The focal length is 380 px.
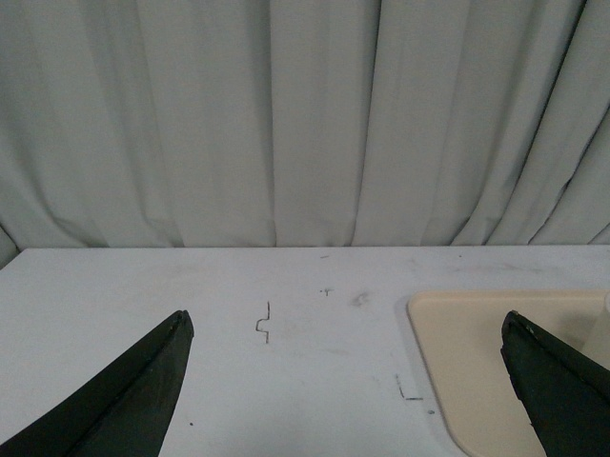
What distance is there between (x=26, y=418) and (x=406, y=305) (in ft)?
1.38

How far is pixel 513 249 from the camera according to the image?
601mm

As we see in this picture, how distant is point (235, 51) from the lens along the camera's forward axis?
42.6 cm

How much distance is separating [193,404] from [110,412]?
1.100 feet

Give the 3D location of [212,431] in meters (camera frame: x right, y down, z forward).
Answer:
(-0.083, 0.178, 0.339)

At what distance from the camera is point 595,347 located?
38.0cm

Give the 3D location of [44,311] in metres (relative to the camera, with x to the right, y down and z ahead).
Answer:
(-0.331, 0.099, 0.479)

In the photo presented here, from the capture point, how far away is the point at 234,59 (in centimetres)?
43.0

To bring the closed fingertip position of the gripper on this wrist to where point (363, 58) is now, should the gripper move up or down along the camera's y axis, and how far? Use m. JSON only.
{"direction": "up", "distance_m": 0.221}

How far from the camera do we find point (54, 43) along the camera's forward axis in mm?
413

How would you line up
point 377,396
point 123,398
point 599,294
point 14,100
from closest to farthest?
1. point 123,398
2. point 377,396
3. point 14,100
4. point 599,294

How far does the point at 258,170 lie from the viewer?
1.667ft

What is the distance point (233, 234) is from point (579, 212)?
0.51 metres

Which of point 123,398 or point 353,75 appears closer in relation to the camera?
point 123,398

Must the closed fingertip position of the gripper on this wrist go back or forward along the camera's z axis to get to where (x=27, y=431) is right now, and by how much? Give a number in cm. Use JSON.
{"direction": "back", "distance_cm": 4.1}

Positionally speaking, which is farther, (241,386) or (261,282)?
(261,282)

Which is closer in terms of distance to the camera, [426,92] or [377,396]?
[377,396]

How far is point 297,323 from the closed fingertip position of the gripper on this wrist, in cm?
36.7

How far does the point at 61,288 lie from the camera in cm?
52.0

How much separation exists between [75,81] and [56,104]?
0.138ft

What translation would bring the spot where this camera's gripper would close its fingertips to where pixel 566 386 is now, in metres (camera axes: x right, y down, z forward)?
(0.045, 0.010, -0.024)

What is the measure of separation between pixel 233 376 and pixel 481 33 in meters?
0.46

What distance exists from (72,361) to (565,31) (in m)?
0.65

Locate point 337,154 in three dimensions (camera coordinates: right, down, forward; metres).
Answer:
(0.043, -0.102, 0.490)

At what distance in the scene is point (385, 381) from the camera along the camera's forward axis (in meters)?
0.39

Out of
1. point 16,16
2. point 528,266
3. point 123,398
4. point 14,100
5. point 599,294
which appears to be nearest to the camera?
point 123,398

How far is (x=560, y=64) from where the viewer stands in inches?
17.09
